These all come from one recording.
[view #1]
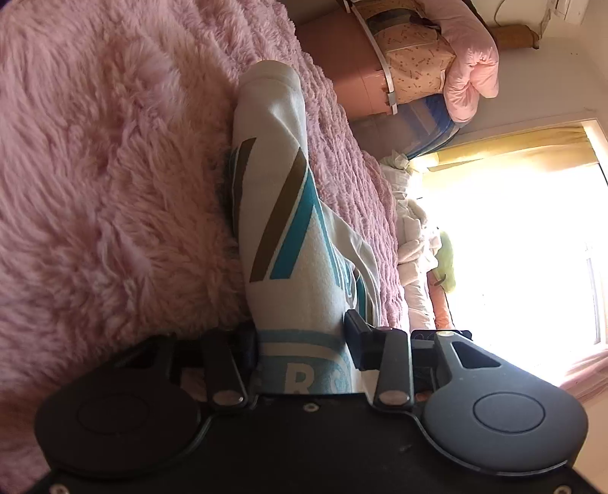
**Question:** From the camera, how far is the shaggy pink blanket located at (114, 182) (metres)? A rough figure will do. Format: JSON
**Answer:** {"value_m": 0.08}

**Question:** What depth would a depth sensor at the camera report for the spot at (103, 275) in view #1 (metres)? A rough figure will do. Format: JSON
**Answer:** {"value_m": 0.07}

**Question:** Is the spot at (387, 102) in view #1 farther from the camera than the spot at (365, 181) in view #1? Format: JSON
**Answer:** {"value": true}

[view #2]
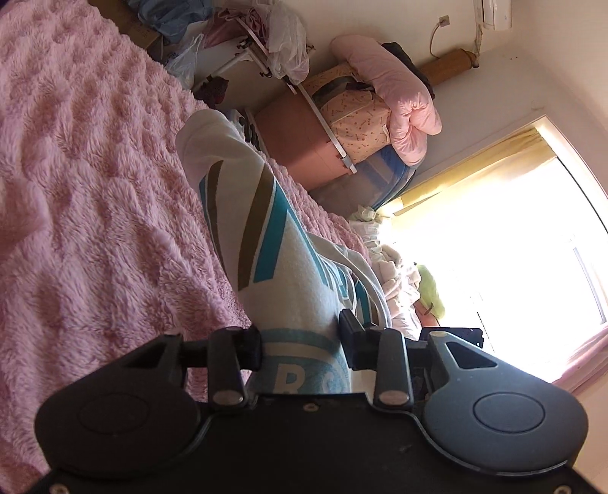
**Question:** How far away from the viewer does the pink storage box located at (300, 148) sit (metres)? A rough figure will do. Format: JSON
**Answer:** {"value_m": 1.42}

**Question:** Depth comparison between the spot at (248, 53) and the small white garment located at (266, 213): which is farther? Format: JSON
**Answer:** {"value": "spot at (248, 53)"}

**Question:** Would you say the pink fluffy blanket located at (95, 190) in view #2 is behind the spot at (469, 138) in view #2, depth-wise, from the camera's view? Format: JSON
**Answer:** {"value": false}

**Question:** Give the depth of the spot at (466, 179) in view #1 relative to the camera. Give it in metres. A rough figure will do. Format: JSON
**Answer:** {"value_m": 1.42}

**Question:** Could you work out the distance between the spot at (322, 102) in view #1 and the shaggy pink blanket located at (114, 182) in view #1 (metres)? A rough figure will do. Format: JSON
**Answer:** {"value_m": 0.58}

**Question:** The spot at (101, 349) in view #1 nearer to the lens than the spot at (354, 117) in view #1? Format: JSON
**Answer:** {"value": true}

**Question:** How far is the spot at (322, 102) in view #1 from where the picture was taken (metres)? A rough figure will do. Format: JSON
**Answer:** {"value_m": 0.57}

